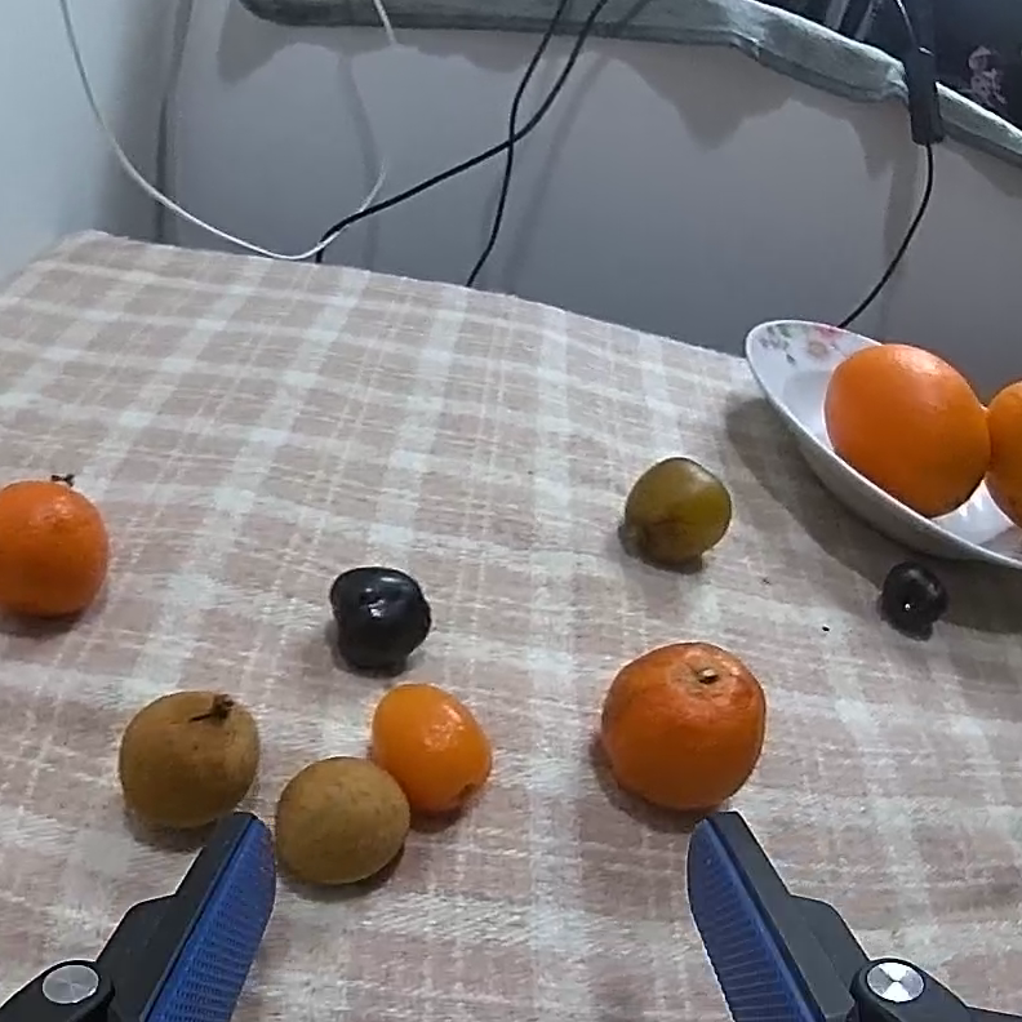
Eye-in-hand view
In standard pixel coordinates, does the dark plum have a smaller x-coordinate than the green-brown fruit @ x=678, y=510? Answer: yes
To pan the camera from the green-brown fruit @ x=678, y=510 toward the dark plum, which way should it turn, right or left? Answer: left
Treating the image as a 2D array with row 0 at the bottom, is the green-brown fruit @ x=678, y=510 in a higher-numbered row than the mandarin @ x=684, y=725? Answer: yes
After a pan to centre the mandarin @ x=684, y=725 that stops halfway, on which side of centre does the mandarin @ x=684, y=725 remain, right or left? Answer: right
